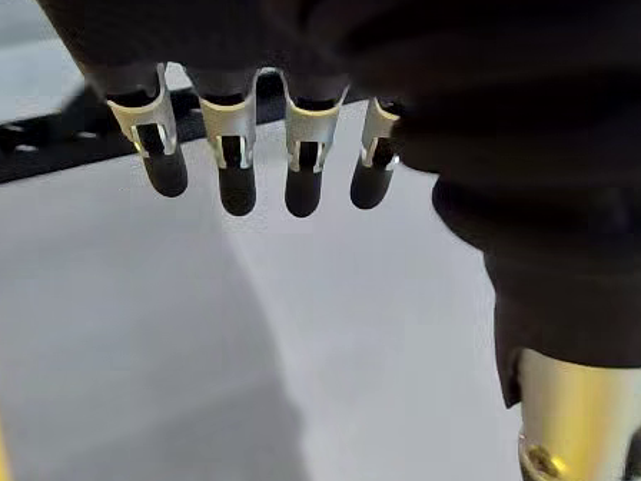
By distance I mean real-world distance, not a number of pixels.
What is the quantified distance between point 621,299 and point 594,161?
3.1 cm

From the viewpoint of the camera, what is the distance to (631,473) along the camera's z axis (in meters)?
0.108

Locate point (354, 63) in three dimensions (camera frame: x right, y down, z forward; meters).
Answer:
(0.005, -0.027, 0.069)

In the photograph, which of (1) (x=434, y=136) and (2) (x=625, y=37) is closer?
(2) (x=625, y=37)

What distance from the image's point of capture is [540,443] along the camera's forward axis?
11.3cm

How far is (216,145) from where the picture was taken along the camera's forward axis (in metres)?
0.153

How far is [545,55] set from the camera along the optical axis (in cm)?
5.9

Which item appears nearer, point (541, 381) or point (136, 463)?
point (541, 381)

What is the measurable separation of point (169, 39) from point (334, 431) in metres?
0.636

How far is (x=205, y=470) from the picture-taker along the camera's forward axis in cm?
57.5

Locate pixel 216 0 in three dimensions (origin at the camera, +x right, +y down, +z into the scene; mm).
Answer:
(-15, -35, 66)

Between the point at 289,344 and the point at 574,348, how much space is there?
59.7 cm

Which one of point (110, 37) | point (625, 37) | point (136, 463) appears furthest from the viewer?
point (136, 463)

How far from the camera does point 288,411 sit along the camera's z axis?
62.4cm

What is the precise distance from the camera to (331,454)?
61.3cm

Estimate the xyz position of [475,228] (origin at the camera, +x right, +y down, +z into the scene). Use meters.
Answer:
(0.028, -0.002, 0.080)

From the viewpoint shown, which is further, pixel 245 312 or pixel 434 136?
pixel 245 312

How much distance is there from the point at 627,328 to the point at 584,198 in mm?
32

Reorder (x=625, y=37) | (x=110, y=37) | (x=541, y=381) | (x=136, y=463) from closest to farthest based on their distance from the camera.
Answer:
1. (x=625, y=37)
2. (x=110, y=37)
3. (x=541, y=381)
4. (x=136, y=463)

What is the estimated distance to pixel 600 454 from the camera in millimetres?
103

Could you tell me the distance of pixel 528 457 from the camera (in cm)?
11.8

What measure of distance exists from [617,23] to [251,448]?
2.118 feet

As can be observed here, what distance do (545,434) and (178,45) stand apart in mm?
122
